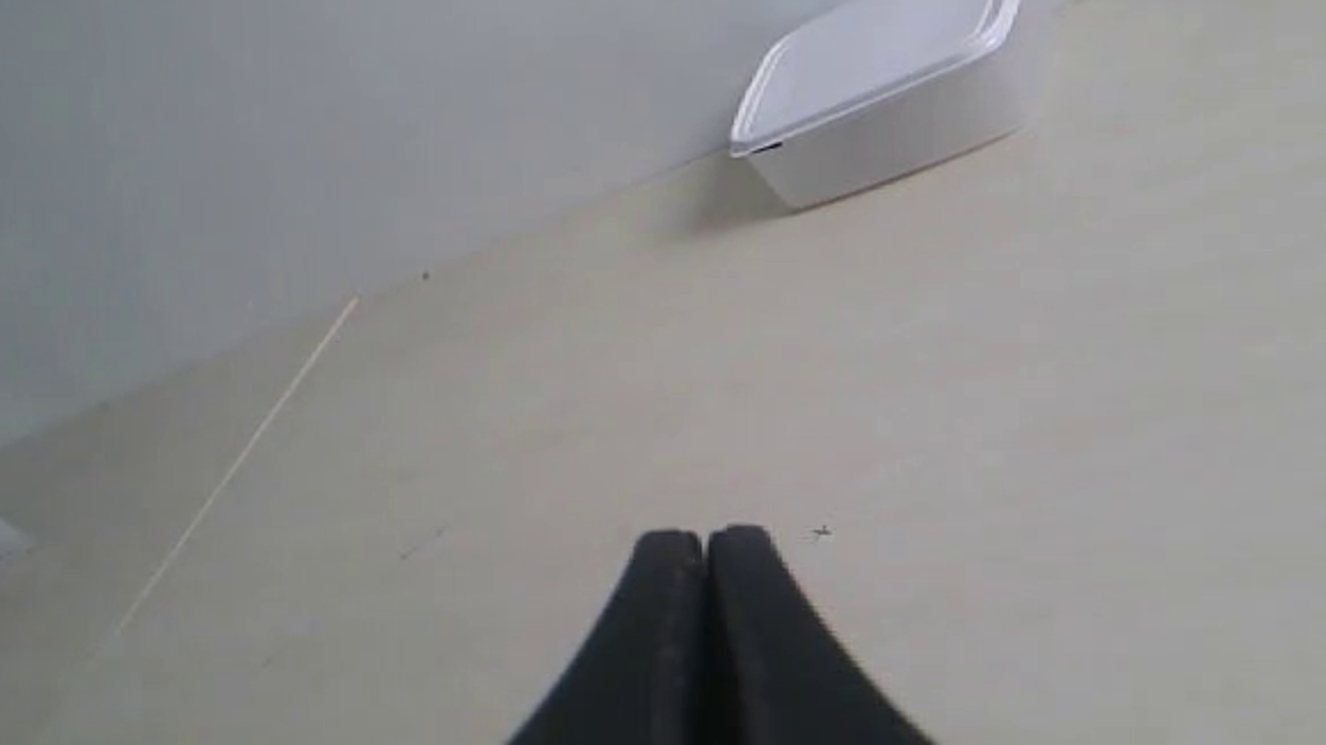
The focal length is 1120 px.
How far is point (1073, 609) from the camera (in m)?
0.39
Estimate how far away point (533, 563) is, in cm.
61.0
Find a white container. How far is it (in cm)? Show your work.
Pixel: (915, 74)
Endpoints: (732, 148), (1034, 22)
Span in pixels = √((1034 − 732)² + (148 − 22)²) = 327 px
Physical span ≈ 18.6 cm
Depth = focal length × physical span / span in pixels = 1120 × 18.6 / 327 = 63.7 cm
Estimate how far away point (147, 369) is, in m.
1.35
